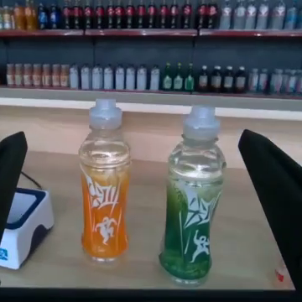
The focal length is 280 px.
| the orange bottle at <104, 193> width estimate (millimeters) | 58 |
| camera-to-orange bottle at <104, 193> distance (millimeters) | 337 |
